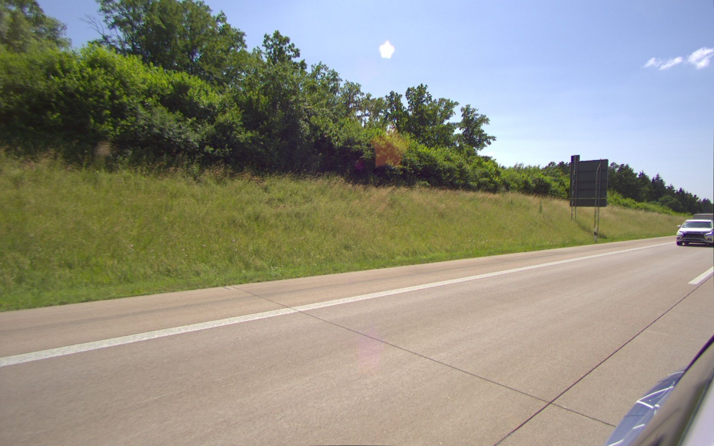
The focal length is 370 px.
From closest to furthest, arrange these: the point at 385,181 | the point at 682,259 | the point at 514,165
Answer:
the point at 682,259 → the point at 385,181 → the point at 514,165

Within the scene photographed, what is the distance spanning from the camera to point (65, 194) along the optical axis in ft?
37.6

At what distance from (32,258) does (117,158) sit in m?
6.82

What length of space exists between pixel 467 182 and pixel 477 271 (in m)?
23.6

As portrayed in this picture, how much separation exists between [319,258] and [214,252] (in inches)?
142

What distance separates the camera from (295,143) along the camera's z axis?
2198 cm

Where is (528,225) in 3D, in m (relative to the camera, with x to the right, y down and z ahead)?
(13.64, 0.47, 28.61)

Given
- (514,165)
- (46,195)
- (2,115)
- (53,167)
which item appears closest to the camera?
(46,195)

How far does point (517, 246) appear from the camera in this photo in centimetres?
1972

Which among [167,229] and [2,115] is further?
[2,115]

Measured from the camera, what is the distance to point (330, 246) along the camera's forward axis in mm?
14261

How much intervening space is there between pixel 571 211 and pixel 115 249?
40959 mm

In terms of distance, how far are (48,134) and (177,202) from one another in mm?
5777

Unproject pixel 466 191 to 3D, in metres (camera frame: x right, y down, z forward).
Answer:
(9.13, -2.10, 29.60)

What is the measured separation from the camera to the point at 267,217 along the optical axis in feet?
48.6

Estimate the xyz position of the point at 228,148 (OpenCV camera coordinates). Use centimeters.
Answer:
(-601, -330, 1790)

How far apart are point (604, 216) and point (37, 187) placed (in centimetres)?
5041

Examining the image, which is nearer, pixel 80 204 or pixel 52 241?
pixel 52 241

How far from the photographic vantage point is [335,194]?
1978 cm

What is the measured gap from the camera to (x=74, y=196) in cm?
1182

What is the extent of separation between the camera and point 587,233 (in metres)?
31.4

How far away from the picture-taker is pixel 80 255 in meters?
9.59
